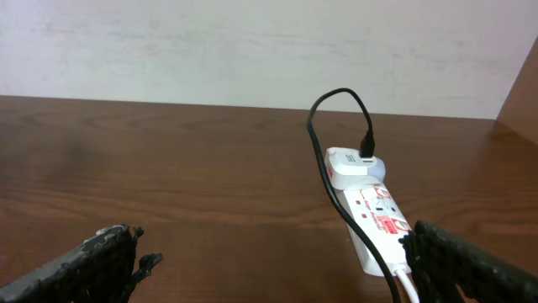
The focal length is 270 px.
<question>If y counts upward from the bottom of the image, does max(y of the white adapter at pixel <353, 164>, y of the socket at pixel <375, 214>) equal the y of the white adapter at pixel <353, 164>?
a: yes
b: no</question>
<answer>a</answer>
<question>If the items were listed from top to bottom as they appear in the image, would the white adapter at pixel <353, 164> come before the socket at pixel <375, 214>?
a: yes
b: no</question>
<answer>a</answer>
